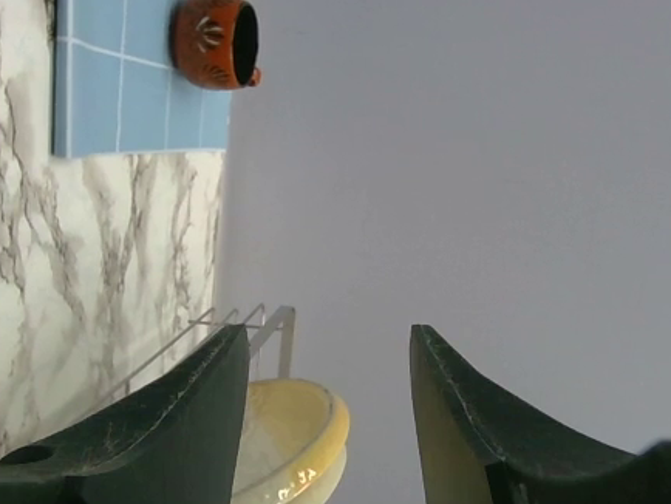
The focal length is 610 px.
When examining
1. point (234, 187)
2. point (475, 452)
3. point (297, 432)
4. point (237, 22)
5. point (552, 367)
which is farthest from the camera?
point (234, 187)

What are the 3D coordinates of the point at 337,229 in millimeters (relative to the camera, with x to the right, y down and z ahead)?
(3, -26, 710)

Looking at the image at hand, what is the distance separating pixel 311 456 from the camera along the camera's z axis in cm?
36.1

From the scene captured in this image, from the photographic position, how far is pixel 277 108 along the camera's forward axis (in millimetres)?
702

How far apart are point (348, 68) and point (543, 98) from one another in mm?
213

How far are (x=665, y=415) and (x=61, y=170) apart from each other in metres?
0.65

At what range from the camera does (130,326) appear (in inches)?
20.84

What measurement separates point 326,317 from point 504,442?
0.66m

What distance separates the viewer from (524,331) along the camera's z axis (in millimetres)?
681

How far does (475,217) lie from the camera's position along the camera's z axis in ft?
2.21

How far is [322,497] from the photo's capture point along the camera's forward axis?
36.7 cm

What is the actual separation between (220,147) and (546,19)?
1.219 ft

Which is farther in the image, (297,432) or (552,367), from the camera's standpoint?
(552,367)

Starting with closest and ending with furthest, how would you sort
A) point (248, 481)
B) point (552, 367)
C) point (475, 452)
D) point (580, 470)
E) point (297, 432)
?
point (580, 470) < point (475, 452) < point (248, 481) < point (297, 432) < point (552, 367)

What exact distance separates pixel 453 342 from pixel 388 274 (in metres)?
0.11

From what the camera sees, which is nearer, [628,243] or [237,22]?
[237,22]

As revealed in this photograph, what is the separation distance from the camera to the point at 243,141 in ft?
2.35

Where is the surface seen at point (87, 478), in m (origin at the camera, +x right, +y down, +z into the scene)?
(-0.025, 0.023, 0.062)

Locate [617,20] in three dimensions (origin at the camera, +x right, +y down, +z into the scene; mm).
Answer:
(287, -235, 606)

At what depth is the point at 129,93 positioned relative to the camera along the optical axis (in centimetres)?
46.4

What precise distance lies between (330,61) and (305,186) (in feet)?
0.47

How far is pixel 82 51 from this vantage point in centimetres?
39.2

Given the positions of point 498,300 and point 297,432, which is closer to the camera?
point 297,432
